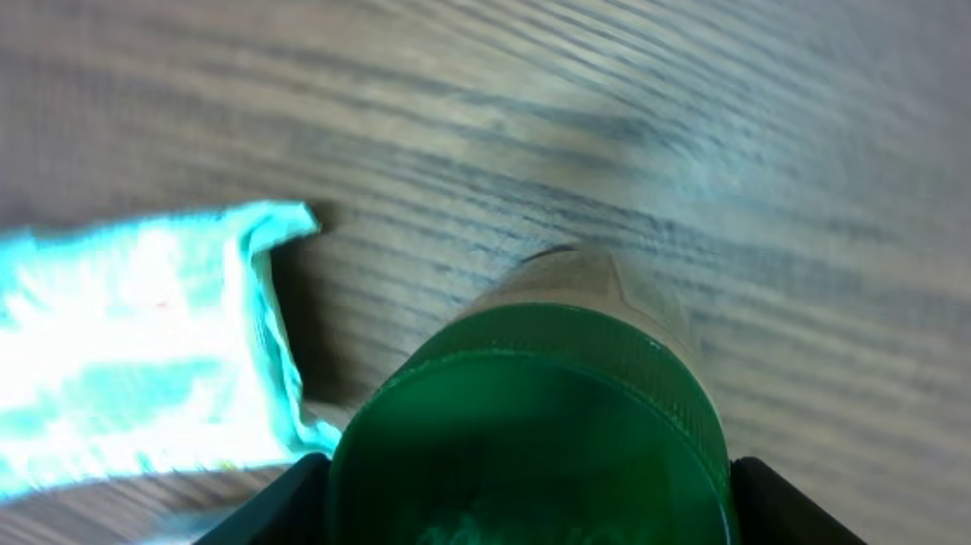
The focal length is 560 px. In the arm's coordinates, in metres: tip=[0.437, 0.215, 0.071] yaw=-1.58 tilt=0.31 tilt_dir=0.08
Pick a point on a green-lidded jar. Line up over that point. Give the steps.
Green-lidded jar: at (528, 473)
Where the gripper would land: (547, 489)
Gap right in the image ≈ -0.001 m
Gap up in the image ≈ 0.014 m
Image right, in the arm's axes = (cos(yaw), sin(yaw)) = (cos(-1.58), sin(-1.58)) = (-0.009, -1.000)
Image up, in the arm's axes = (-sin(yaw), cos(yaw)) = (1.000, -0.009)
Move = gap right × image right + gap up × image up = -0.001 × (-0.009, -1.000) + 0.014 × (1.000, -0.009) = (0.014, 0.001) m
New position = tip + move = (0.437, 0.215) + (0.014, 0.001) = (0.451, 0.216) m
Distance to move = √(0.014² + 0.001²) = 0.014 m
Already lined up (within 0.02 m)? 0.014 < 0.02, so yes
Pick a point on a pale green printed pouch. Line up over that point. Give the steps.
Pale green printed pouch: at (151, 378)
Where the gripper would land: (547, 489)
Gap right in the image ≈ -0.108 m
Gap up in the image ≈ 0.001 m
Image right, in the arm's axes = (cos(yaw), sin(yaw)) = (cos(-1.58), sin(-1.58)) = (-0.009, -1.000)
Image up, in the arm's axes = (-sin(yaw), cos(yaw)) = (1.000, -0.009)
Move = gap right × image right + gap up × image up = -0.108 × (-0.009, -1.000) + 0.001 × (1.000, -0.009) = (0.002, 0.108) m
New position = tip + move = (0.437, 0.215) + (0.002, 0.108) = (0.439, 0.323) m
Distance to move = √(0.002² + 0.108²) = 0.108 m
Already lined up (within 0.02 m)? 0.108 ≥ 0.02, so no
